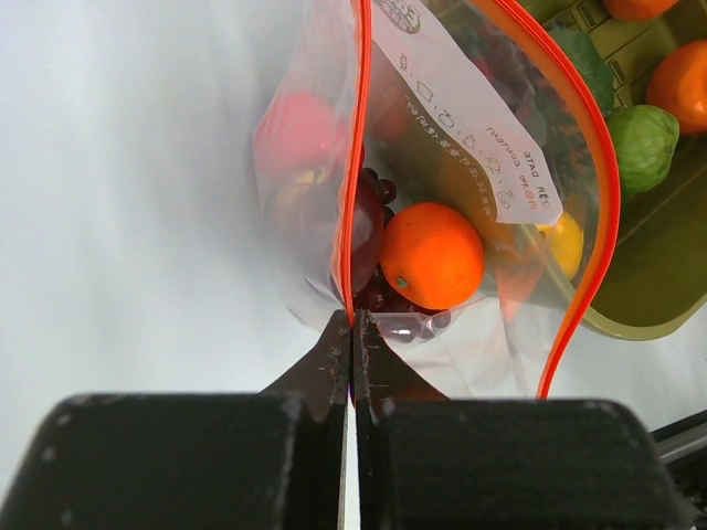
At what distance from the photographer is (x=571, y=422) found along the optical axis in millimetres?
33

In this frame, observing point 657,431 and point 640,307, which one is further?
point 657,431

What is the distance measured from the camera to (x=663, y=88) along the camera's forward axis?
41.3 centimetres

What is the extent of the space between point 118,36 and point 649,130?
0.437m

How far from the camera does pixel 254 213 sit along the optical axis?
354 millimetres

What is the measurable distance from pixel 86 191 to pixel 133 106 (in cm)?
7.4

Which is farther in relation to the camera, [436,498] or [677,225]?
[677,225]

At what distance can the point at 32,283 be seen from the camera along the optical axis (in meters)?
0.312

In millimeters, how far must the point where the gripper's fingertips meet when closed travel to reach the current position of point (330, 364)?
54

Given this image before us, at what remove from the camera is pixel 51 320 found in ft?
1.031

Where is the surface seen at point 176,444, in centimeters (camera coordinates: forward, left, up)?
(3.2, 1.3, -1.4)

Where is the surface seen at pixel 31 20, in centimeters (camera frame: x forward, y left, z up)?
(31.8, 23.5, 17.5)

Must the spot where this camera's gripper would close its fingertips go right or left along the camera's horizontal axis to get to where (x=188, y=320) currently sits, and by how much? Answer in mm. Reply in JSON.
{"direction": "left", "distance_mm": 129}

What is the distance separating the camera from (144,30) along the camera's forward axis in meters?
0.337

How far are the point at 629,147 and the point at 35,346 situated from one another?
1.630 ft

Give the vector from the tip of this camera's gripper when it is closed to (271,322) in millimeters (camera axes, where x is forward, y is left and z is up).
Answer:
(211, 67, -33)

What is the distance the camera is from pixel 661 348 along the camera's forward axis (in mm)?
477

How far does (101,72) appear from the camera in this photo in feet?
1.074

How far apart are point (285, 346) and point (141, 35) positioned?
0.270m

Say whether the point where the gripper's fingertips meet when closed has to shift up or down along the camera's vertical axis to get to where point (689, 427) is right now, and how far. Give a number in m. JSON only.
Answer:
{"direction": "down", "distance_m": 0.174}

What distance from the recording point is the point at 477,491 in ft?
0.098

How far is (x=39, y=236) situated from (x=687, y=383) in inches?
25.74

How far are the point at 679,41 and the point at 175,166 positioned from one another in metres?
0.522

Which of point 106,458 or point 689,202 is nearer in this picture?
point 106,458

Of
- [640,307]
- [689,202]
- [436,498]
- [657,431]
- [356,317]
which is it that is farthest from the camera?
[657,431]

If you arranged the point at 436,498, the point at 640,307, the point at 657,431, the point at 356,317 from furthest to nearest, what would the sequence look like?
the point at 657,431
the point at 640,307
the point at 356,317
the point at 436,498

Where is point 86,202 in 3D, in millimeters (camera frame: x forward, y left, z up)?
(323, 200, 44)
